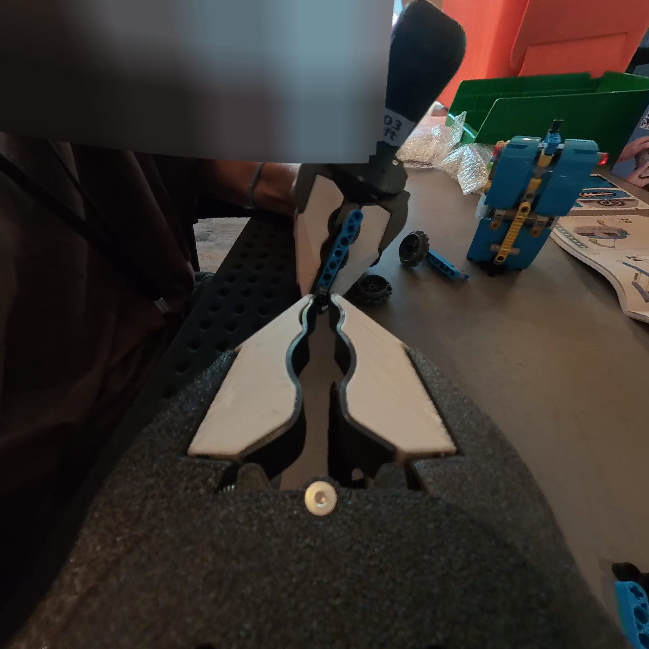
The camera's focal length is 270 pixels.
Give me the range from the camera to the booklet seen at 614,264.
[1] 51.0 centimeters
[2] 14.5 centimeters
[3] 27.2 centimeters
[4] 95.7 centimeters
[3]
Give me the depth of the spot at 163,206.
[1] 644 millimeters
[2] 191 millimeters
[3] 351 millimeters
[3]
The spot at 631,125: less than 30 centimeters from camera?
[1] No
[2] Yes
[1]
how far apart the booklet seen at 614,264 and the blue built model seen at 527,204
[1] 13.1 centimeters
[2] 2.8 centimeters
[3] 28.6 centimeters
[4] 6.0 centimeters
[1]
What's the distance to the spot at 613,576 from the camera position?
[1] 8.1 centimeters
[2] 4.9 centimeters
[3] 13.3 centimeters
[3]
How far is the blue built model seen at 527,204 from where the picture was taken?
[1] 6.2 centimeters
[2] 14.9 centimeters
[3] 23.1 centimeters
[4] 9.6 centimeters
[3]
